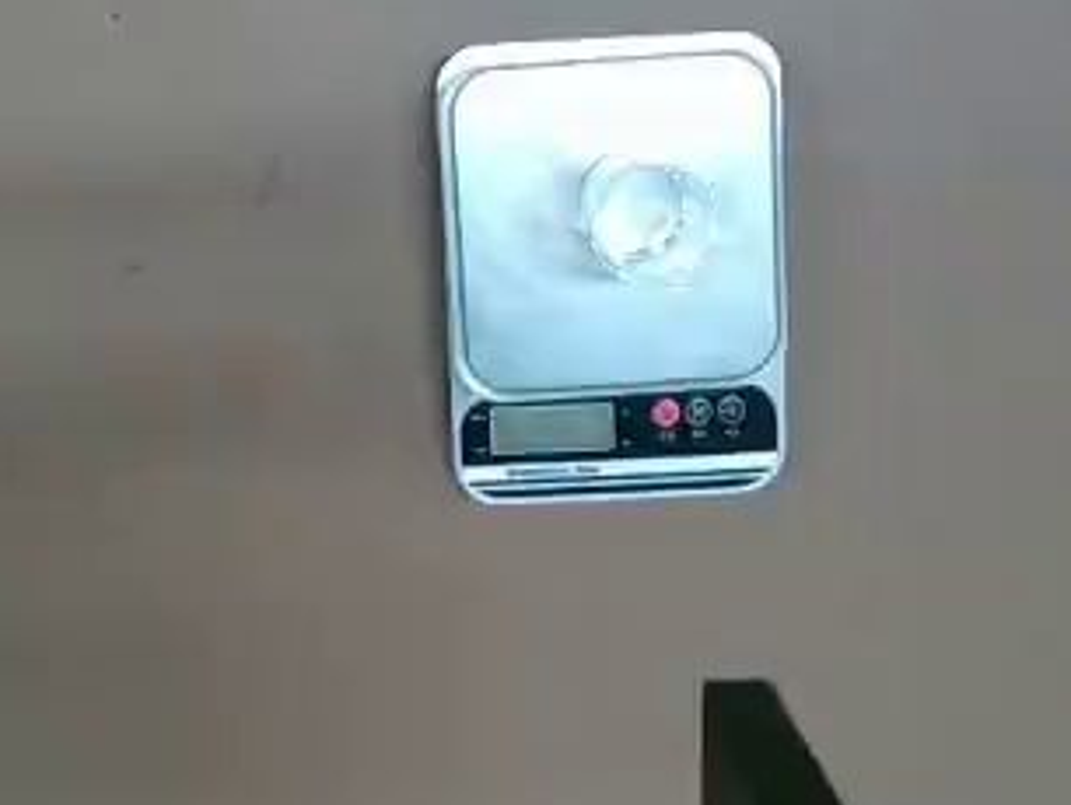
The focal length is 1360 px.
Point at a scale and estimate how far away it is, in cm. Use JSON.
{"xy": [607, 166], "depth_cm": 56.7}
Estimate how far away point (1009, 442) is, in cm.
61.1
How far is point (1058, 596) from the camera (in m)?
0.620
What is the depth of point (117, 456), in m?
0.618
